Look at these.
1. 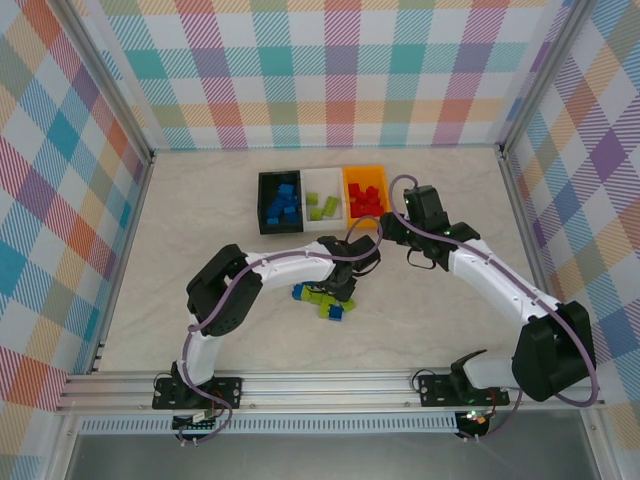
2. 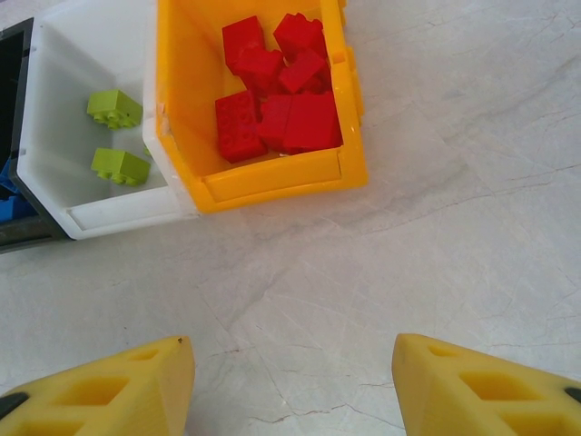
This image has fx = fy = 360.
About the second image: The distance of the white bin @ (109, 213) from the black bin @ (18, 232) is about 10 centimeters.
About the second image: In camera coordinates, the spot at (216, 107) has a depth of 28 centimeters.
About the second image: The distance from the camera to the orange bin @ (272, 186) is 23 centimeters.
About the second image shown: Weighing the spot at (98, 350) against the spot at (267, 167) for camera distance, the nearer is the spot at (267, 167).
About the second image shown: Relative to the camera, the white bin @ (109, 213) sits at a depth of 27 centimeters.
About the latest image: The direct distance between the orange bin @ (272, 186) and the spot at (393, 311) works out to 11 centimeters.
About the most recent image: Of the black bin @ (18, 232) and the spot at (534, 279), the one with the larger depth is the black bin @ (18, 232).
